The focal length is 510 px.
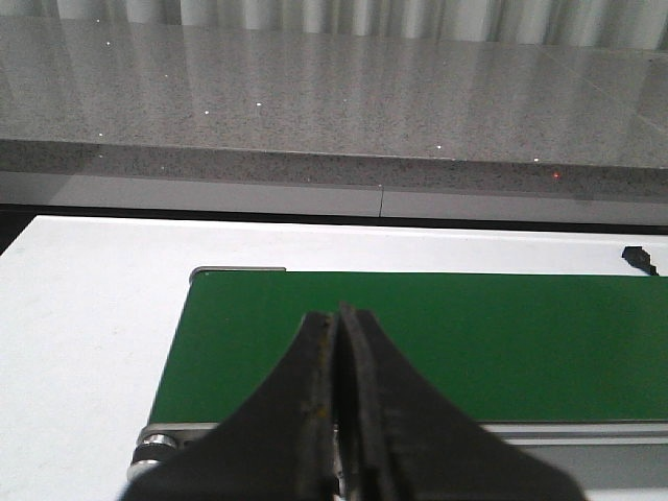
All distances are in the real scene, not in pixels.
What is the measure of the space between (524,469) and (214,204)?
58.9 centimetres

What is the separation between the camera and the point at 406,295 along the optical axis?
1.387 feet

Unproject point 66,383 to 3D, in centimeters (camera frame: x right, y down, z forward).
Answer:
(-21.5, 12.5, 41.3)

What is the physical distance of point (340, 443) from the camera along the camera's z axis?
0.10m

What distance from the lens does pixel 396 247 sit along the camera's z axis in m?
0.60

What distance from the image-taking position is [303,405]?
3.00 inches

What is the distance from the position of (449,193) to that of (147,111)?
0.40 meters

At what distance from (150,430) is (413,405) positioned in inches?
10.70

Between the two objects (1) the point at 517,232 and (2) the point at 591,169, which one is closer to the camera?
(2) the point at 591,169

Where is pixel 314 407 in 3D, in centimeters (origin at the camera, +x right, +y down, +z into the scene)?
(-0.3, 2.7, 7.6)

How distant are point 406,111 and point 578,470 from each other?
49.9 centimetres

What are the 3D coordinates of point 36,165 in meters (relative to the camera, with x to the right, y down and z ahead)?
(-0.343, -0.071, 0.593)

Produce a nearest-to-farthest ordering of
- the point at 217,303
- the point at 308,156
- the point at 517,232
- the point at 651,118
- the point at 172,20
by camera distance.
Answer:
the point at 217,303 → the point at 308,156 → the point at 517,232 → the point at 651,118 → the point at 172,20

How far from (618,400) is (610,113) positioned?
21.07 inches

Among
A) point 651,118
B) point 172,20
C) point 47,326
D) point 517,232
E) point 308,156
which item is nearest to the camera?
point 47,326

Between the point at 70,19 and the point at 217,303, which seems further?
the point at 70,19

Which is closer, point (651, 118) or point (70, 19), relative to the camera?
point (651, 118)

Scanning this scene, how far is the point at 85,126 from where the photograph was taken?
0.61 meters

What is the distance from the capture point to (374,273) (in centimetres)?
44.5

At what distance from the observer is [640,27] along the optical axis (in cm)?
112.1

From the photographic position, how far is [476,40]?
1.13 metres

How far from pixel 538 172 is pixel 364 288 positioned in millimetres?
290

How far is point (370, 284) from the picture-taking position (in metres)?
0.43
